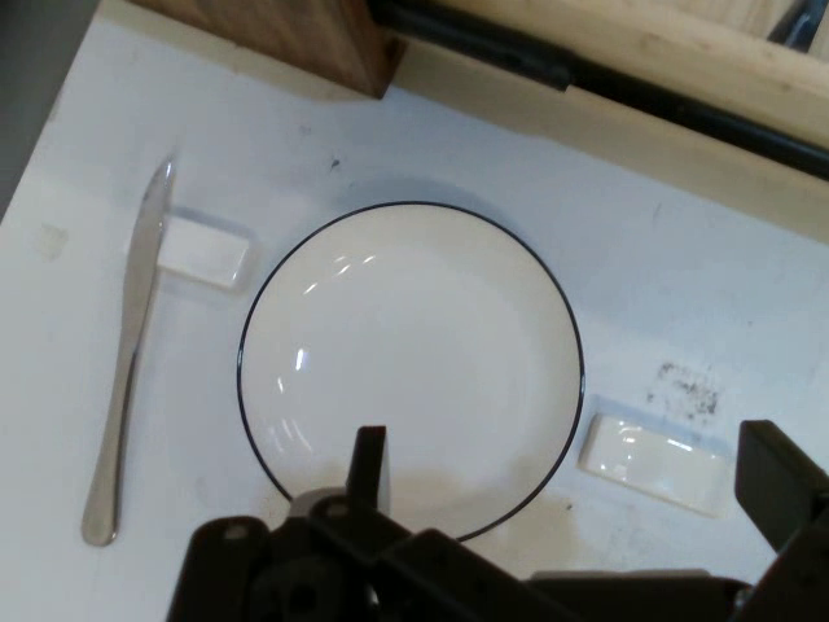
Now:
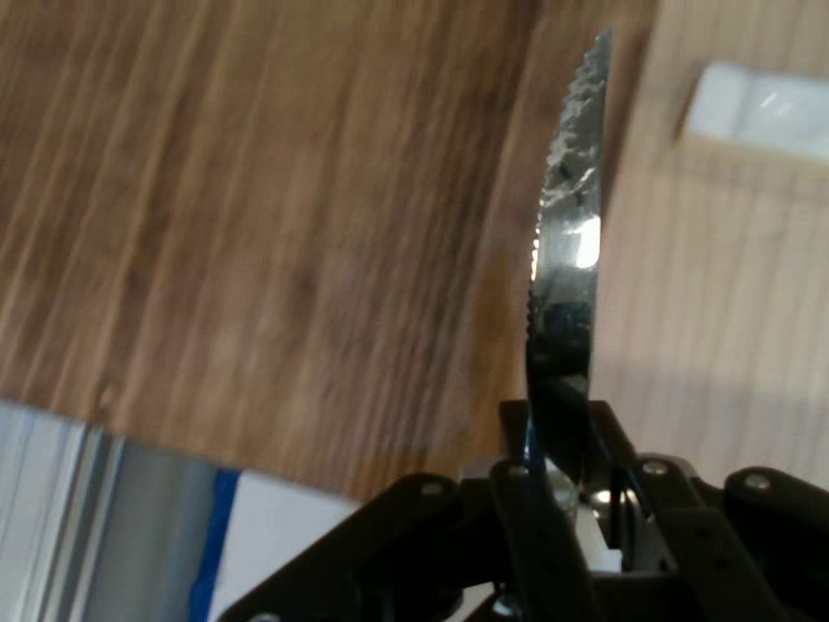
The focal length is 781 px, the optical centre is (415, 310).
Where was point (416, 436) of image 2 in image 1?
out of view
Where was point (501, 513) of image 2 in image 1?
on the gripper
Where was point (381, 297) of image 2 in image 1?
out of view
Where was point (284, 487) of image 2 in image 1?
[128, 39]
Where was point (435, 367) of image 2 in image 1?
out of view
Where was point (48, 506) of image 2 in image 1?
out of view
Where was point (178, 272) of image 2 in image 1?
out of view
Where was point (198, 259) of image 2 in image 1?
out of view
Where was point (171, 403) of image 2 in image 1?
out of view
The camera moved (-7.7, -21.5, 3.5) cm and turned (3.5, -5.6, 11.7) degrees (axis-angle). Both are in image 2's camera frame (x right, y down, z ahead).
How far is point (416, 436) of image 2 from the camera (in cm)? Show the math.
Same point in image 1: out of view, so can't triangulate
Estimated depth ≈ 33.2 cm
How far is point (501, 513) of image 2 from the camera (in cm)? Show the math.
Same point in image 1: it moves with the camera, so can't triangulate
Estimated depth ≈ 11.7 cm
